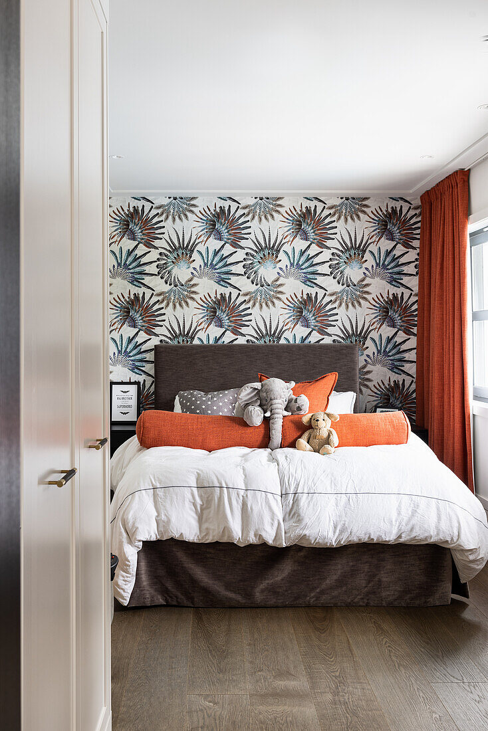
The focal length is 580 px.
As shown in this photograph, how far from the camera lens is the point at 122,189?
4.82 m

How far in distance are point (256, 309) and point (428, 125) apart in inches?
81.9

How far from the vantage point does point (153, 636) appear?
2.51m

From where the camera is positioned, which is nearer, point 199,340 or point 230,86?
point 230,86

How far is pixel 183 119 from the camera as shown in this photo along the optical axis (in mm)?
3352

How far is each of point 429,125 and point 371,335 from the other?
1993 millimetres

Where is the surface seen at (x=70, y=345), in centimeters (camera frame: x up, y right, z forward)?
(4, -39, 131)

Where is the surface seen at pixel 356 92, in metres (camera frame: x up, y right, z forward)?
(1.43, 0.59, 3.03)

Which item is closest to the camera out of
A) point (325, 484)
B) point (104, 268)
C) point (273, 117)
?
point (104, 268)

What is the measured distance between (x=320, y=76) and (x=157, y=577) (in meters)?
2.55

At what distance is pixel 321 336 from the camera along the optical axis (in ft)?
16.7

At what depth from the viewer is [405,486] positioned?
2752 millimetres

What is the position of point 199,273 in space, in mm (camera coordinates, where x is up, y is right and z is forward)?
(797, -388, 5016)

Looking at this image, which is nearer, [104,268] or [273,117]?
[104,268]

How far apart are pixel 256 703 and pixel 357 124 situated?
10.1 feet

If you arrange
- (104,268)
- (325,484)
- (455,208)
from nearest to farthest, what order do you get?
(104,268) < (325,484) < (455,208)

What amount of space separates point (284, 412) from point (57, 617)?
97.6 inches

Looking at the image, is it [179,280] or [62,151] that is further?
[179,280]

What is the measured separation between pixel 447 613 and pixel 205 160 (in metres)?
3.20

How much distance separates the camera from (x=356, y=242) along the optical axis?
5.07m

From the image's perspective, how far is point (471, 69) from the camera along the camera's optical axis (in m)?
2.77

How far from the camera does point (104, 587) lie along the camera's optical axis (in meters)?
1.77

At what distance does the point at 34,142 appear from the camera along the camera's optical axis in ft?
3.27
